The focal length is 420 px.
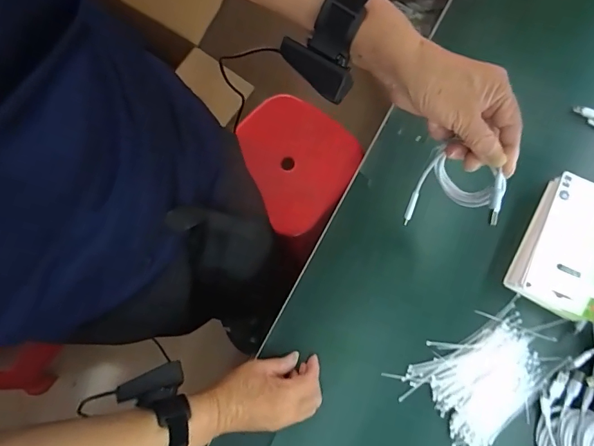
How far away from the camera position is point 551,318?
55.2 centimetres

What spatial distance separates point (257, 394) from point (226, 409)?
0.04 m

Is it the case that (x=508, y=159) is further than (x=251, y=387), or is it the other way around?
(x=251, y=387)

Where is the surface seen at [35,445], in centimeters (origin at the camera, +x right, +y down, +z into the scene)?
(-22.1, 18.9, 38.7)

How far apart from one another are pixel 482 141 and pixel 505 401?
0.37 metres

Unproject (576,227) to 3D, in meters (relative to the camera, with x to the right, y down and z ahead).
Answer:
(0.375, 0.006, 0.529)

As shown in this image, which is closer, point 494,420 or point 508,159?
point 508,159

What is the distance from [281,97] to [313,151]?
155 millimetres

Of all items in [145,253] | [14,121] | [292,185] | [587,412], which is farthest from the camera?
[292,185]

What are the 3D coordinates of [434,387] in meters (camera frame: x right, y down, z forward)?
(0.184, 0.218, 0.546)

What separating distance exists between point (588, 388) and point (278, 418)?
397 millimetres

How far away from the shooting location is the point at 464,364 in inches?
21.43

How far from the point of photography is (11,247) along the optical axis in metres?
0.25

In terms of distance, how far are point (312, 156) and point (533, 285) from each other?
0.57 m

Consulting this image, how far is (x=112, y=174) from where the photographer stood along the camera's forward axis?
33.0 cm

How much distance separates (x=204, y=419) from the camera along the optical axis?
48.7 centimetres

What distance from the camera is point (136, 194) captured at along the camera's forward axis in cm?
37.7

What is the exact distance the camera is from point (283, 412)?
509mm

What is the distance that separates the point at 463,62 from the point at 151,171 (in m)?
0.29

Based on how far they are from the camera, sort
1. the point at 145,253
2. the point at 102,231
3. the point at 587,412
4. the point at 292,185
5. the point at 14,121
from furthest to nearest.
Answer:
the point at 292,185
the point at 587,412
the point at 145,253
the point at 102,231
the point at 14,121

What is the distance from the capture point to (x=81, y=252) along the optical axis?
0.33 meters

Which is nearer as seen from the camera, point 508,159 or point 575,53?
point 508,159

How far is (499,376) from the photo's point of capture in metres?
0.54
